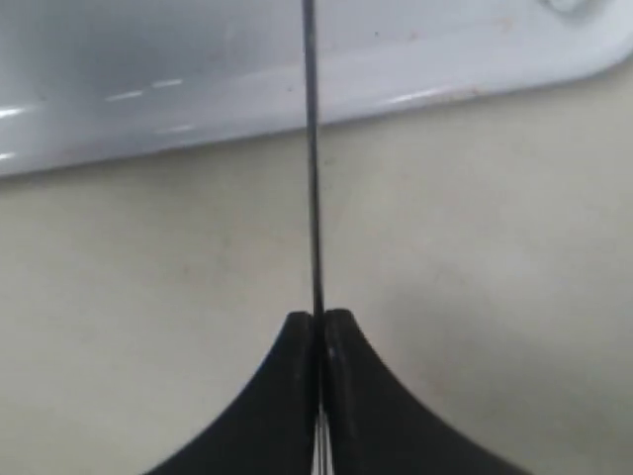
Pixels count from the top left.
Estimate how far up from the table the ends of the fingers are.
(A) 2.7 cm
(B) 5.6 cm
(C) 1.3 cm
(B)
